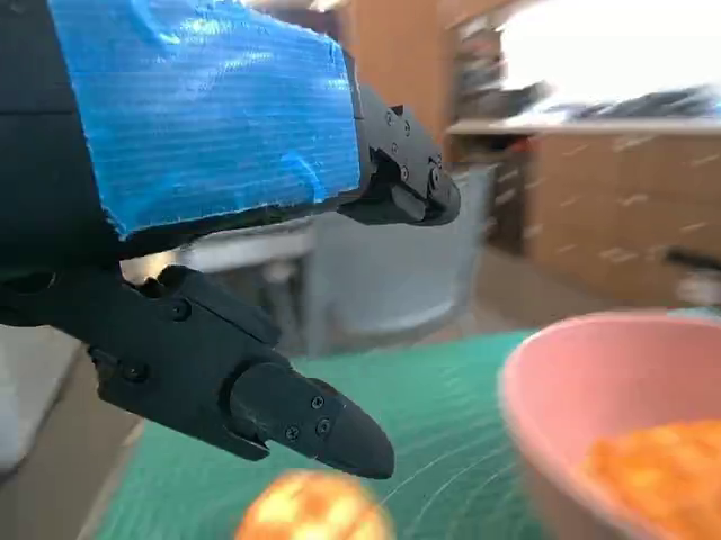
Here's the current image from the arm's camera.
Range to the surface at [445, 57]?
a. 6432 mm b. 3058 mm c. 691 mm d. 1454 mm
b
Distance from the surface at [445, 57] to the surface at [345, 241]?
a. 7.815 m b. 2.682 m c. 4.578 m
b
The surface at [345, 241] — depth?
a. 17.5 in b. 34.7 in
b
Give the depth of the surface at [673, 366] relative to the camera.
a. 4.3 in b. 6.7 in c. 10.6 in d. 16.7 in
c
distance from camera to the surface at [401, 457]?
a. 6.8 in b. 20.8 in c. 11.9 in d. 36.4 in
c
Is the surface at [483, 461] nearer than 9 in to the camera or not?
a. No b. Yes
a
